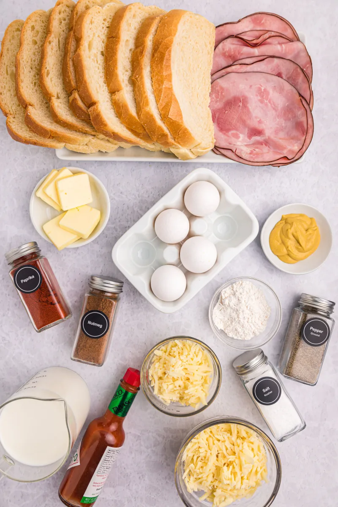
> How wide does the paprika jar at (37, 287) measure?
about 48 millimeters
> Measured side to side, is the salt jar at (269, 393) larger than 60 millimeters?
no
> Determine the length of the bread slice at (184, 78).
about 157 millimeters
